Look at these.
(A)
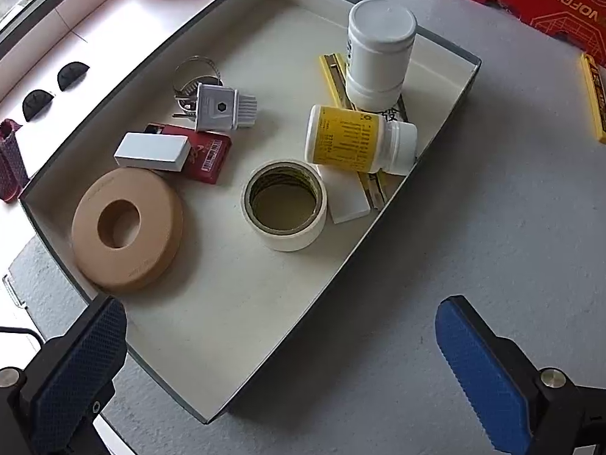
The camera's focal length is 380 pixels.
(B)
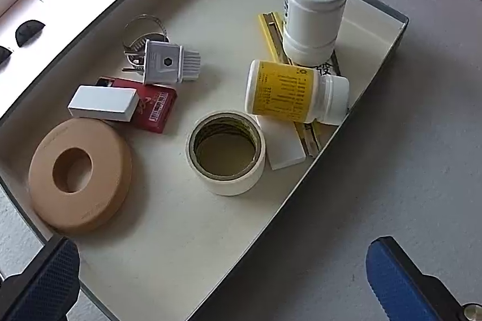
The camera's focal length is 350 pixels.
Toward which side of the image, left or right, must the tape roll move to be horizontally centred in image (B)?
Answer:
right
